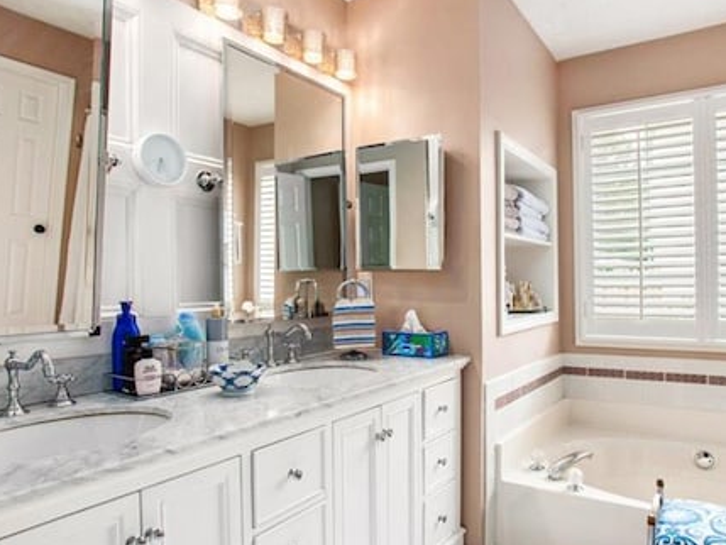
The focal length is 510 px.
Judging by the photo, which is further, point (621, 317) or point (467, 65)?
point (621, 317)

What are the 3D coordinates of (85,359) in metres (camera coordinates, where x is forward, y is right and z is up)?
(1.57, -0.79, -0.26)

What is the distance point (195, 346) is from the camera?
5.52 feet

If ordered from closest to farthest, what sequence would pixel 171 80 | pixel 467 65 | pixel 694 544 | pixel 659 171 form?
pixel 694 544, pixel 171 80, pixel 467 65, pixel 659 171

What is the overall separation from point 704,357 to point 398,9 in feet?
7.68

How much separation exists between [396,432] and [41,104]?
142cm

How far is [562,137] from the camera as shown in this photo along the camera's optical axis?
299 cm

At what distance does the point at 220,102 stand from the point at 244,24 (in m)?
0.35

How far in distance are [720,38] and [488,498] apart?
2621mm

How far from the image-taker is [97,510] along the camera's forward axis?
3.20ft

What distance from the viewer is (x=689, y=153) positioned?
2582mm

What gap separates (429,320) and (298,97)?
112 centimetres

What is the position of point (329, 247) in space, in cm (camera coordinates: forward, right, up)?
(240, -14, 11)

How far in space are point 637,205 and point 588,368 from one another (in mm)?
969

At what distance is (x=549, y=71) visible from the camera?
2.92 m

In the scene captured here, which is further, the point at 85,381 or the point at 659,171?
the point at 659,171

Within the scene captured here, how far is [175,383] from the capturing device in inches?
62.2

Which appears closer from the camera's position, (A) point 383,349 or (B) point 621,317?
(A) point 383,349

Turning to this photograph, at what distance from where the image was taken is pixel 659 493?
1644mm

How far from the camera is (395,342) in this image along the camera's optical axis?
2224mm

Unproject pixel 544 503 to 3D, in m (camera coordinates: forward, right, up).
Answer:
(2.04, 0.77, -0.98)

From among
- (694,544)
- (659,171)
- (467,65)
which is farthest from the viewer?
(659,171)

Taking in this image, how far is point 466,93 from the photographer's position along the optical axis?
2.19 m
